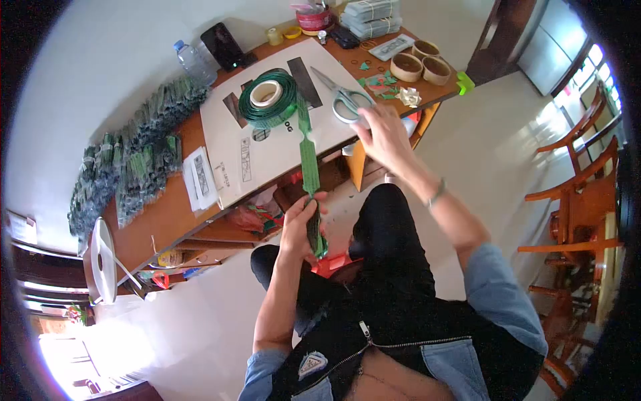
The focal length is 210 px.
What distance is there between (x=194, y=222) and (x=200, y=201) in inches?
2.14

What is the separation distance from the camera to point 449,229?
290 mm

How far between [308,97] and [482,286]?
0.490 metres

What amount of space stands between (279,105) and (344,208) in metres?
0.789

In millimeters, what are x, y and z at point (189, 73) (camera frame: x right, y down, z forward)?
(-400, -377, 452)

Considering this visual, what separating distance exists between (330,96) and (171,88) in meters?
0.495

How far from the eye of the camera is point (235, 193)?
40.9cm

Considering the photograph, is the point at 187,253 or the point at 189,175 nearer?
the point at 189,175

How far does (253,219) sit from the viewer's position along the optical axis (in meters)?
0.866

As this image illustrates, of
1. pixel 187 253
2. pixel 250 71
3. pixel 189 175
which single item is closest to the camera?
pixel 189 175

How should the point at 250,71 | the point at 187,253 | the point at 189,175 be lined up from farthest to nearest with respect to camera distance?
the point at 187,253
the point at 250,71
the point at 189,175

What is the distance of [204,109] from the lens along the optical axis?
0.483 metres

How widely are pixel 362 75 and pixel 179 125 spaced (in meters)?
0.539

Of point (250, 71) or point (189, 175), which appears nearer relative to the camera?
point (189, 175)

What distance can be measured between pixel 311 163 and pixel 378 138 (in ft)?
0.471

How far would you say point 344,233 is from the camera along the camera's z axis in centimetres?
110.1

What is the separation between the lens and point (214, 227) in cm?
70.4

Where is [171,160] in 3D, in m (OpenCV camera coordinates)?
(-0.401, -0.095, 0.442)

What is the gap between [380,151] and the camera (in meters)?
0.313

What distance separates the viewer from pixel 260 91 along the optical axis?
450mm

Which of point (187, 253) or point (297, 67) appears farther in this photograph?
point (187, 253)

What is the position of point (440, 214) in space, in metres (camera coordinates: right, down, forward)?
(0.198, 0.030, 0.292)

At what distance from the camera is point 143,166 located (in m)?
0.426
